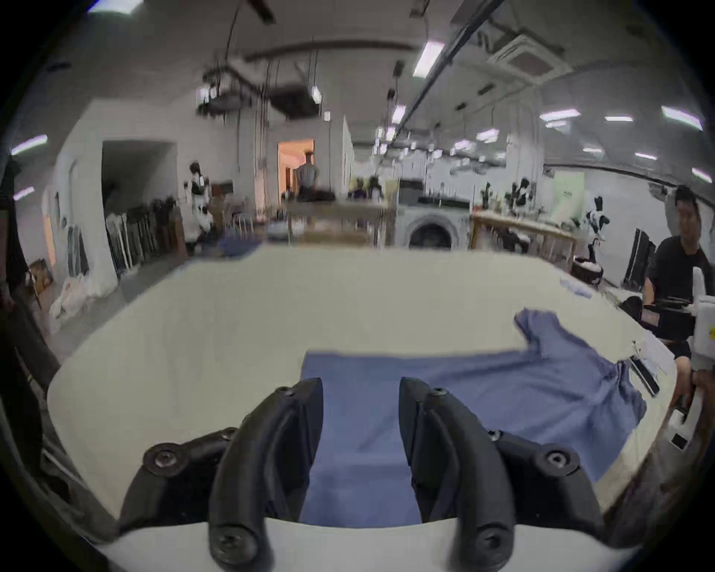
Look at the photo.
> I need the actual distance from point [336, 121] to point [519, 212], not the on-screen one. Use a full sentence.
The direct distance between point [336, 121] and point [519, 212] works out to 17.6 feet.
> Point [336, 121] or point [519, 212]: which one is farther away from the camera? Use a full sentence.
As for point [336, 121] and point [519, 212], the farther away is point [336, 121].
> How much distance separates the camera from point [528, 241]? Use a full sentence.
Point [528, 241] has a depth from the camera of 11.3 feet.
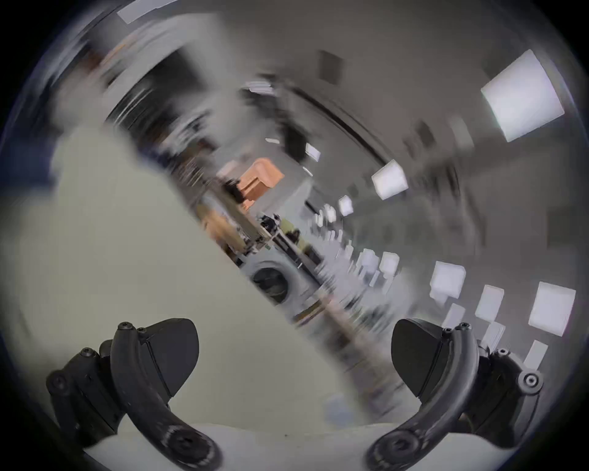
> I need the actual distance from point [278, 379] to point [169, 286], not the on-screen one. Use a full sentence.
The direct distance between point [278, 379] and point [169, 286] works out to 1.4 feet.
> Point [184, 277] or point [170, 116]: which one is farther away from the camera? Use a full sentence.
As for point [184, 277] and point [170, 116], the farther away is point [170, 116].
> How much distance separates the camera from point [235, 320]? Use a full sentence.
Point [235, 320] has a depth from the camera of 1.7 feet.
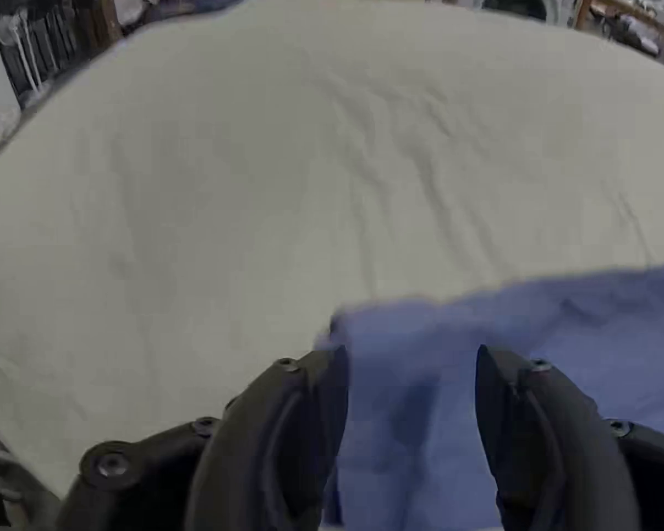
> I need the actual distance from point [141, 258] to point [454, 263], not the on-screen one. Use a full sentence.
The direct distance between point [141, 258] and point [454, 263] works out to 0.8 feet.
> Point [214, 30] or point [454, 263]: which one is farther away from the camera? Use a full sentence.
As for point [214, 30] and point [454, 263], the farther away is point [214, 30].
> How much distance separates the camera from point [409, 169]? Use a full sentence.
Point [409, 169] has a depth from the camera of 0.8 feet.
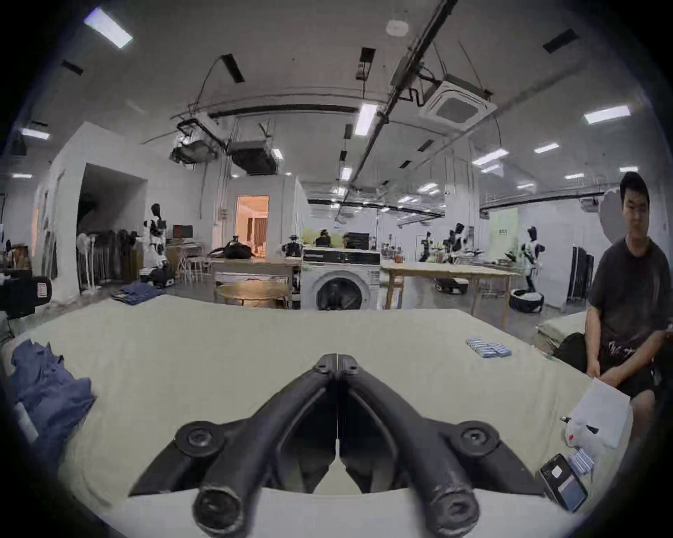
> I need the actual distance from point [326, 206] to point [479, 214], not the on-screen one. Use a full sentence.
The direct distance between point [326, 206] and point [479, 214] works out to 19.6 feet.
> Point [373, 163] or point [204, 176]: which one is farther away from the camera? Use a full sentence.
As for point [373, 163] and point [204, 176], the farther away is point [373, 163].
> How much distance separates the camera from point [438, 387]? Use a full sentence.
Point [438, 387] has a depth from the camera of 1.3 feet.
